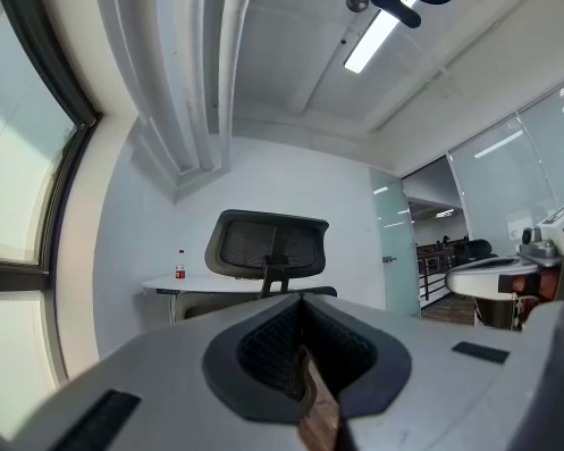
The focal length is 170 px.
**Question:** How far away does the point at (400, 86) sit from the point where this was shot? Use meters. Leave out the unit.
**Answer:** 1.791

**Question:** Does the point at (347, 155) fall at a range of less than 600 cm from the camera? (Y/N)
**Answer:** Y

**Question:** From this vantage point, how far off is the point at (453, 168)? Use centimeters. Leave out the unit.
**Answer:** 163.1

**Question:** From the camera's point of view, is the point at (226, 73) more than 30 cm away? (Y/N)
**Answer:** Y

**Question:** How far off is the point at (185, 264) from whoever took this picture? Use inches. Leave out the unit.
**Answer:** 59.8

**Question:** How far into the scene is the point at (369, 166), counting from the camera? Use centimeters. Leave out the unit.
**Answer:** 240.0

